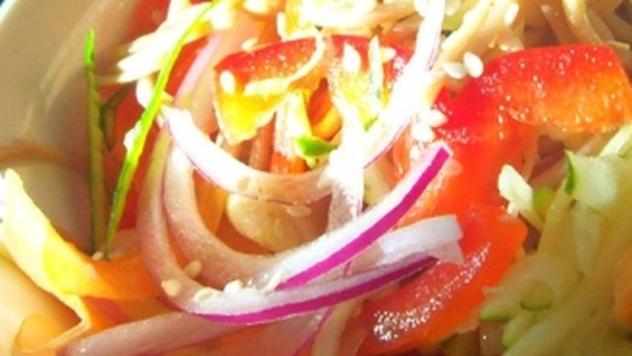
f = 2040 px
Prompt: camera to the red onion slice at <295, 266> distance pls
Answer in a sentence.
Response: The red onion slice at <295, 266> sits about 32.8 centimetres away.

